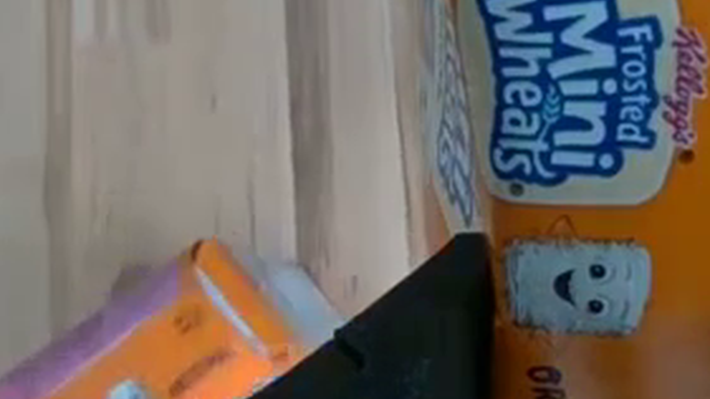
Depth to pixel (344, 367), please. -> 7.2 centimeters
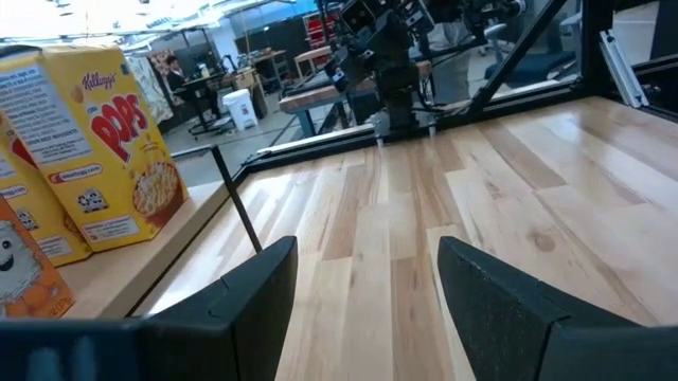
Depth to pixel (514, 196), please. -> 42.1 centimeters
